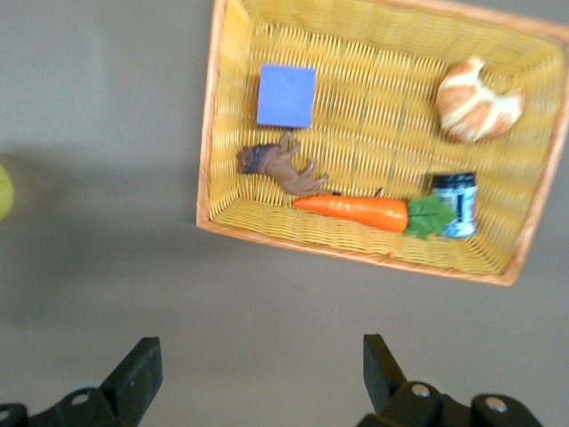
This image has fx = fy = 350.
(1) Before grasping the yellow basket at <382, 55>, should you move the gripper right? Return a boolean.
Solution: true
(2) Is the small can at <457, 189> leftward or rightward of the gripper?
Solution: Easy: right.
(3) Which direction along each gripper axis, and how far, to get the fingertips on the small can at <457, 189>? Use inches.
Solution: The hand-frame displacement from the fingertips to the small can at <457, 189> is 8.5in to the right, 2.4in up and 9.8in forward.
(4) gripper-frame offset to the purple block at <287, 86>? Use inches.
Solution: Measured from the fingertips in the end effector's frame, the purple block at <287, 86> lies 0.6in to the right, 6.8in up and 9.0in forward.
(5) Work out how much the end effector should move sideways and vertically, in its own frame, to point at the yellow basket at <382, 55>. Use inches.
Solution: Move the gripper 5.2in to the right and 8.8in up.
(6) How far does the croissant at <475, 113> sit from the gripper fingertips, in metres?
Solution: Estimated at 0.360m.
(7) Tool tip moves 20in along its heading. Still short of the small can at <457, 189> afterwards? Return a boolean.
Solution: false
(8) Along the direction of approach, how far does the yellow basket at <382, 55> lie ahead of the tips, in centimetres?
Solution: 28.3cm along the approach axis.
